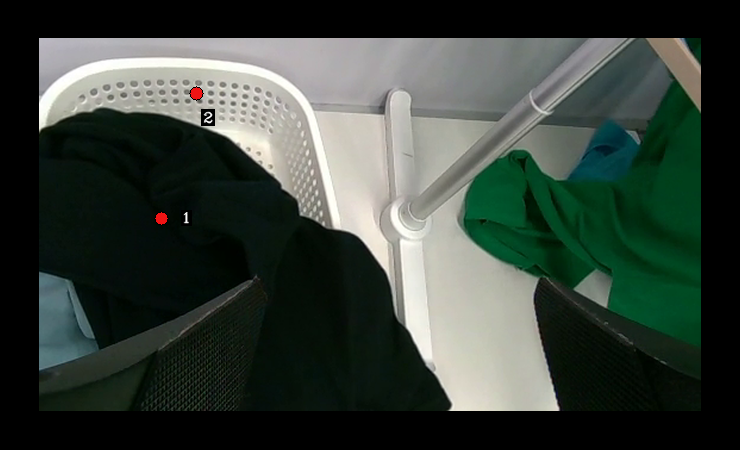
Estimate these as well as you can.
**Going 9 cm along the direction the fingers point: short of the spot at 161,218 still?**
yep

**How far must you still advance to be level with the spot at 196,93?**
34.2 cm

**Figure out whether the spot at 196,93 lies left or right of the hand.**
left

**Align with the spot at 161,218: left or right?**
left

